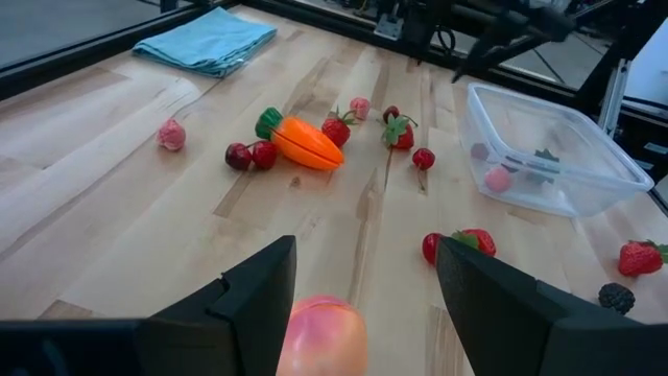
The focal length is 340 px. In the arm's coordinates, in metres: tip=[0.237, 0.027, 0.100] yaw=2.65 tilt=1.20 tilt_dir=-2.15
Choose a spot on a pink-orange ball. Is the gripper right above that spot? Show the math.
Pink-orange ball: pixel (321, 334)
Going straight down, the gripper lands at: (314, 370)
Error right in the picture ≈ 0.002 m
Error up in the picture ≈ 0.017 m
Picture right, in the arm's axes = (cos(yaw), sin(yaw)) = (cos(2.65), sin(2.65)) = (-0.882, 0.472)
Picture up, in the arm's axes = (-sin(yaw), cos(yaw)) = (-0.472, -0.882)
Move = error right · picture right + error up · picture up = 0.002 · (-0.882, 0.472) + 0.017 · (-0.472, -0.882) = (-0.010, -0.014) m
Target = tip + move = (0.237, 0.027) + (-0.010, -0.014) = (0.227, 0.013) m
Distance to move = √((-0.010)² + (-0.014)²) = 0.017 m
Lined up (within 0.02 m)? 0.017 < 0.02, so yes
